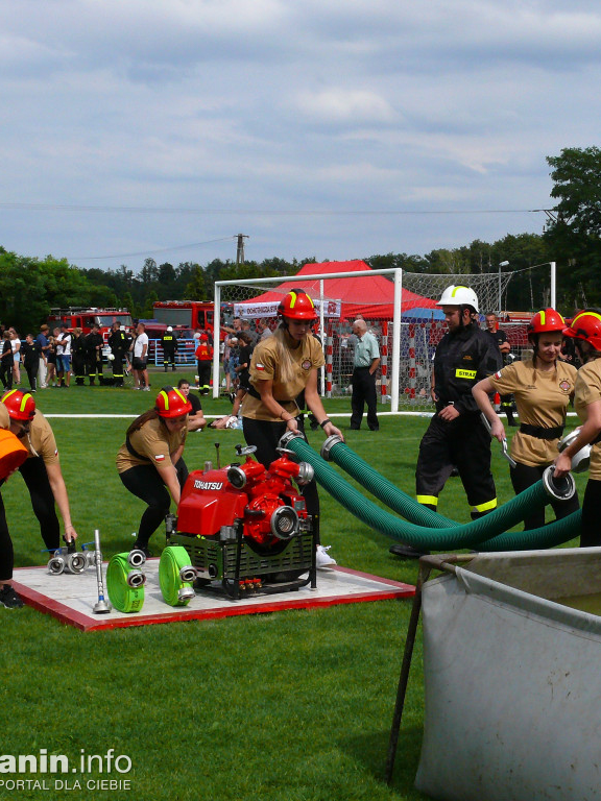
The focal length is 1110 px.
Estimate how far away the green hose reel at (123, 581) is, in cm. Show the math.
Edges: (126, 552), (126, 612)
Physical span ~ 35.5 cm
Span in pixels = 612 - 552 = 60 px
Depth = focal length * physical span / span in pixels = 1110 * 35.5 / 60 = 656.8 cm
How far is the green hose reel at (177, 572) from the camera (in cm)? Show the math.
Edges: (176, 545), (176, 606)
Physical span ~ 36.7 cm
Span in pixels = 606 - 545 = 61 px
Depth = focal length * physical span / span in pixels = 1110 * 36.7 / 61 = 667.8 cm
